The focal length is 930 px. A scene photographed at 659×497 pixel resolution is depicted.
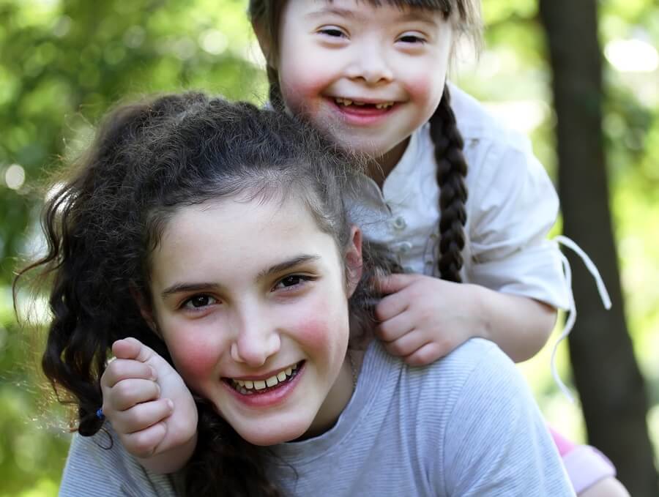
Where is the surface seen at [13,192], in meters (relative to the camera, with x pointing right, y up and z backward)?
(-1.19, 0.21, -3.51)

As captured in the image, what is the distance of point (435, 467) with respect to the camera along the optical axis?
2.12 m

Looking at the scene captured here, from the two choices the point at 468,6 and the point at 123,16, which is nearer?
the point at 468,6

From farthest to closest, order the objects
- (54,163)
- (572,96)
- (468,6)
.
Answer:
(572,96) > (54,163) > (468,6)

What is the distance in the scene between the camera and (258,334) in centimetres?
187

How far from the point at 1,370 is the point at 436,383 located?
2.14m

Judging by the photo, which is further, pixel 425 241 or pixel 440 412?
pixel 425 241

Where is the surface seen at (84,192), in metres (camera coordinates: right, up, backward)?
(-0.59, 0.14, -2.25)

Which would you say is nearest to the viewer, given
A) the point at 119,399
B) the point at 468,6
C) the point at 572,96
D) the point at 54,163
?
the point at 119,399

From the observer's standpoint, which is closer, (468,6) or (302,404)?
(302,404)

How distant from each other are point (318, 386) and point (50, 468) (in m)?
2.46

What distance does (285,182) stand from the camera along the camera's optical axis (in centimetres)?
199

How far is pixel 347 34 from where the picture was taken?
2.24 metres

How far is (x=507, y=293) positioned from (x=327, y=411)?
2.18ft

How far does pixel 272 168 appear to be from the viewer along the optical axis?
6.58ft

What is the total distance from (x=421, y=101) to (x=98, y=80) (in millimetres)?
1765

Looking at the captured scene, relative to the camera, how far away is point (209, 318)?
1920 millimetres

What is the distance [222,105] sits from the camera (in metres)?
2.15

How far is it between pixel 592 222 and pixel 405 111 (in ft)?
8.27

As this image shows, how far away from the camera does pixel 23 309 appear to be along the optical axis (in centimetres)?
252

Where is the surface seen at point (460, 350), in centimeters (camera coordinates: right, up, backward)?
(31, -24, -221)

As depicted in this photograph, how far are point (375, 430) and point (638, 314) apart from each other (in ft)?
16.7

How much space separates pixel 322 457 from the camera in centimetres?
218
